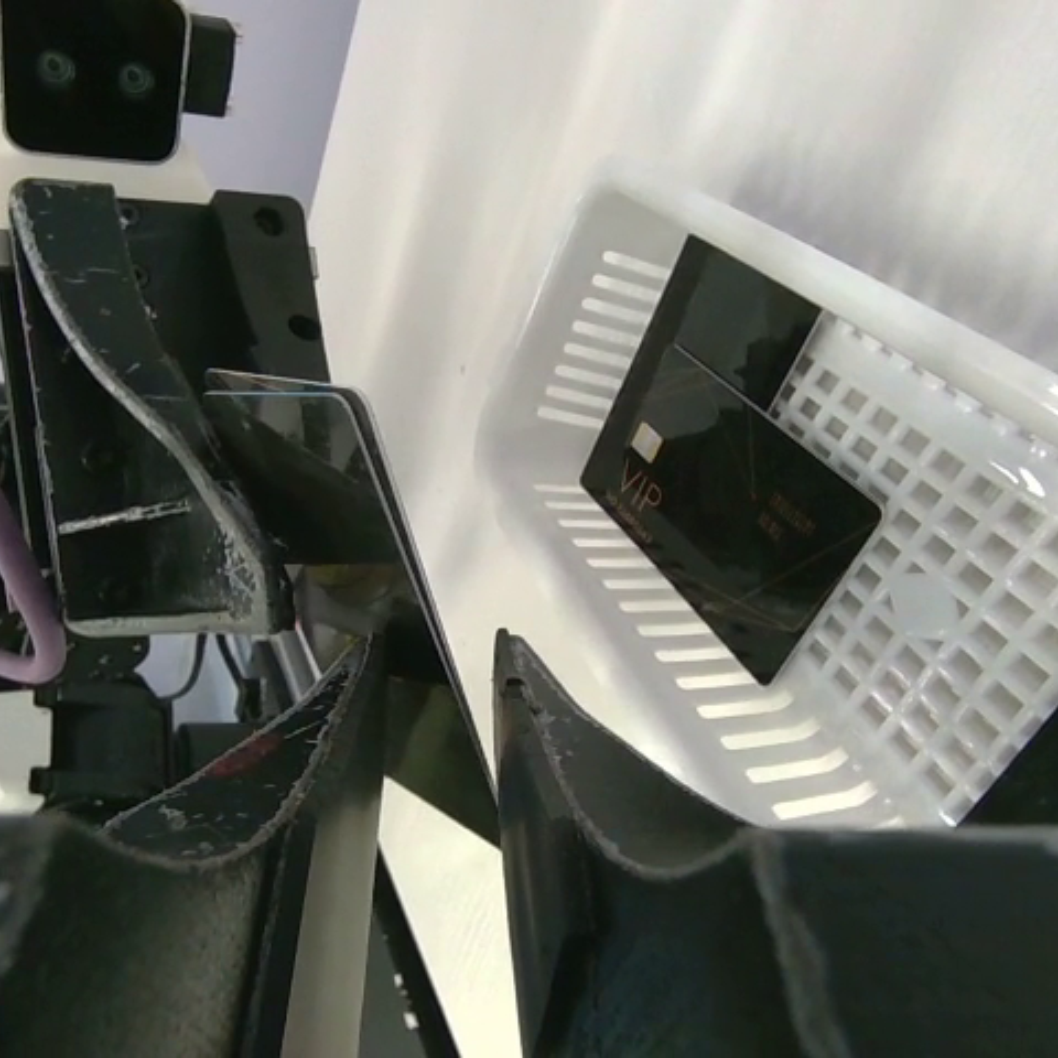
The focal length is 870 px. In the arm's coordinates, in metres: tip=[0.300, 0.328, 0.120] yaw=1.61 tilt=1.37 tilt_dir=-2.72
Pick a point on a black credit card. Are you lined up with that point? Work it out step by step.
Black credit card: at (730, 505)
Where the gripper would land if lowered straight down: (838, 683)
Offset right in the picture ≈ -0.022 m
Offset up in the picture ≈ 0.048 m
Picture right, in the arm's axes = (cos(yaw), sin(yaw)) = (cos(1.61), sin(1.61)) = (-0.039, 0.999)
Picture up, in the arm's axes = (-sin(yaw), cos(yaw)) = (-0.999, -0.039)
Move = offset right * picture right + offset up * picture up = -0.022 * (-0.039, 0.999) + 0.048 * (-0.999, -0.039) = (-0.047, -0.024) m
Target = tip + move = (0.300, 0.328) + (-0.047, -0.024) = (0.253, 0.304) m
Length of the move = sqrt((-0.047)^2 + (-0.024)^2) = 0.053 m
Lined up (within 0.02 m)? 0.053 >= 0.02, so no
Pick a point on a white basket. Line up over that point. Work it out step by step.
White basket: at (1008, 583)
Where the gripper would land if lowered straight down: (838, 683)
Offset right in the picture ≈ 0.043 m
Offset up in the picture ≈ 0.015 m
Picture right, in the arm's axes = (cos(yaw), sin(yaw)) = (cos(1.61), sin(1.61)) = (-0.039, 0.999)
Picture up, in the arm's axes = (-sin(yaw), cos(yaw)) = (-0.999, -0.039)
Move = offset right * picture right + offset up * picture up = 0.043 * (-0.039, 0.999) + 0.015 * (-0.999, -0.039) = (-0.017, 0.042) m
Target = tip + move = (0.300, 0.328) + (-0.017, 0.042) = (0.283, 0.370) m
Length of the move = sqrt((-0.017)^2 + 0.042^2) = 0.045 m
Lined up before moving (within 0.02 m)? 0.045 >= 0.02, so no
